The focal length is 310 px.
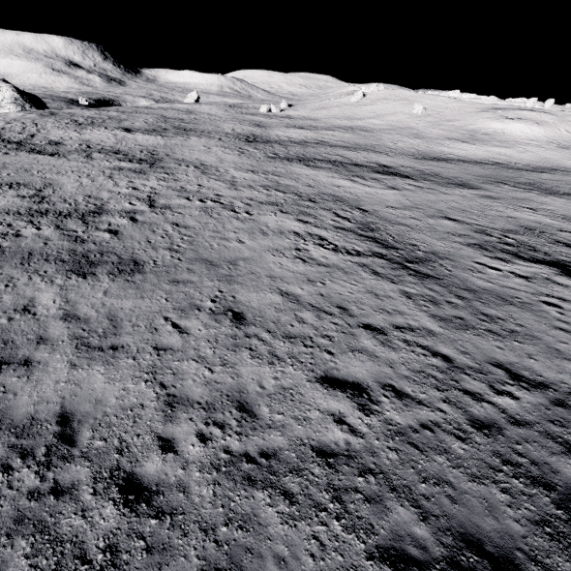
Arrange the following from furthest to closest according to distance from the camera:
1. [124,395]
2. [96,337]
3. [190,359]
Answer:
[96,337], [190,359], [124,395]

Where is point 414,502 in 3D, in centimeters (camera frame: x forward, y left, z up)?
(622, -261, -437)

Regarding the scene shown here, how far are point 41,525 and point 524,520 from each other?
9073 mm

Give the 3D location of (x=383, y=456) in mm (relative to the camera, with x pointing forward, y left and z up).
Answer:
(7091, -2261, -3912)

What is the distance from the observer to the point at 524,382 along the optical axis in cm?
926

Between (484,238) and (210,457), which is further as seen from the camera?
(484,238)

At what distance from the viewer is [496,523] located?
592 cm

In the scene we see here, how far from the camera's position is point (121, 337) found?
1013 centimetres

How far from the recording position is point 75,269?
1349 centimetres

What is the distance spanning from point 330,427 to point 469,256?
46.8ft

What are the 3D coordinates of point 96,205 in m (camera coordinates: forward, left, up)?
(20.19, 12.16, 5.16)

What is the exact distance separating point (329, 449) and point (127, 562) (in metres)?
4.22

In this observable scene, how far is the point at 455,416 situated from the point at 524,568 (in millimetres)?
3180

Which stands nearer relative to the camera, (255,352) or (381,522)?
(381,522)

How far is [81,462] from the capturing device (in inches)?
266

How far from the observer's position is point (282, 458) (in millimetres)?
6988

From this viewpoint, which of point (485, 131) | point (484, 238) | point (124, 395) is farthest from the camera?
point (485, 131)

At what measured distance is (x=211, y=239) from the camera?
55.7ft

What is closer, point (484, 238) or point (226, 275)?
point (226, 275)

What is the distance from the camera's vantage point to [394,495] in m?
6.33

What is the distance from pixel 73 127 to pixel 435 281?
57142 mm

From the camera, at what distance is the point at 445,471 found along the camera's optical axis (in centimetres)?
680

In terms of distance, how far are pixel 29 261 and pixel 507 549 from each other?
18232 mm
